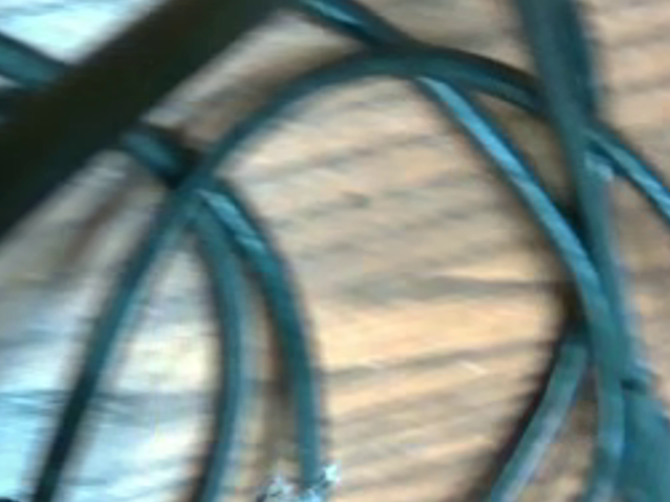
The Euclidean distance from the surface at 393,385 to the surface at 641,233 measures 2.1 inches.
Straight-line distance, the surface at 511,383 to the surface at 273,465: 1.9 inches.
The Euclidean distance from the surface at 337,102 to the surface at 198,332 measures 1.5 inches.
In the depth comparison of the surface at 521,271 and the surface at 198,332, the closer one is the surface at 198,332.
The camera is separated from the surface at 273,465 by 5.5 inches.
